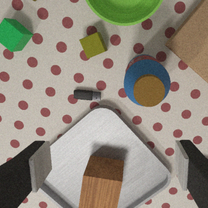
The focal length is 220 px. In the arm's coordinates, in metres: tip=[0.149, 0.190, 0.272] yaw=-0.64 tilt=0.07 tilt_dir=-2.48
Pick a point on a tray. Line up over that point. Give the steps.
Tray: at (106, 143)
Where the gripper would land: (125, 84)
Error right in the picture: about -0.029 m
Error up in the picture: about -0.093 m
Picture right, in the arm's axes = (cos(yaw), sin(yaw)) = (cos(-0.64), sin(-0.64)) = (0.802, -0.597)
Picture up, in the arm's axes = (-sin(yaw), cos(yaw)) = (0.597, 0.802)
Move = error right * picture right + error up * picture up = -0.029 * (0.802, -0.597) + (-0.093) * (0.597, 0.802) = (-0.079, -0.057) m
Target = tip + move = (0.149, 0.190) + (-0.079, -0.057) = (0.070, 0.133) m
Distance to move = sqrt((-0.079)^2 + (-0.057)^2) = 0.097 m
Lined up before the move (within 0.02 m)? 0.097 >= 0.02, so no
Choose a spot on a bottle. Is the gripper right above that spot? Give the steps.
Bottle: at (147, 81)
Where the gripper would land: (125, 84)
Error right in the picture: about 0.025 m
Error up in the picture: about 0.029 m
Picture right, in the arm's axes = (cos(yaw), sin(yaw)) = (cos(-0.64), sin(-0.64)) = (0.802, -0.597)
Picture up, in the arm's axes = (-sin(yaw), cos(yaw)) = (0.597, 0.802)
Move = error right * picture right + error up * picture up = 0.025 * (0.802, -0.597) + 0.029 * (0.597, 0.802) = (0.037, 0.008) m
Target = tip + move = (0.149, 0.190) + (0.037, 0.008) = (0.186, 0.198) m
Distance to move = sqrt(0.037^2 + 0.008^2) = 0.038 m
Lined up (within 0.02 m)? 0.038 >= 0.02, so no
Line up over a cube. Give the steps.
Cube: at (93, 45)
Where the gripper would land: (125, 84)
Error right in the picture: about -0.039 m
Error up in the picture: about 0.057 m
Picture right, in the arm's axes = (cos(yaw), sin(yaw)) = (cos(-0.64), sin(-0.64)) = (0.802, -0.597)
Picture up, in the arm's axes = (-sin(yaw), cos(yaw)) = (0.597, 0.802)
Move = error right * picture right + error up * picture up = -0.039 * (0.802, -0.597) + 0.057 * (0.597, 0.802) = (0.003, 0.069) m
Target = tip + move = (0.149, 0.190) + (0.003, 0.069) = (0.152, 0.259) m
Distance to move = sqrt(0.003^2 + 0.069^2) = 0.069 m
Lined up before the move (within 0.02 m)? 0.069 >= 0.02, so no
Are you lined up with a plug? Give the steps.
Plug: at (87, 95)
Where the gripper would land: (125, 84)
Error right in the picture: about -0.055 m
Error up in the picture: about -0.013 m
Picture right, in the arm's axes = (cos(yaw), sin(yaw)) = (cos(-0.64), sin(-0.64)) = (0.802, -0.597)
Picture up, in the arm's axes = (-sin(yaw), cos(yaw)) = (0.597, 0.802)
Move = error right * picture right + error up * picture up = -0.055 * (0.802, -0.597) + (-0.013) * (0.597, 0.802) = (-0.052, 0.022) m
Target = tip + move = (0.149, 0.190) + (-0.052, 0.022) = (0.097, 0.212) m
Distance to move = sqrt((-0.052)^2 + 0.022^2) = 0.056 m
Lined up (within 0.02 m)? 0.056 >= 0.02, so no
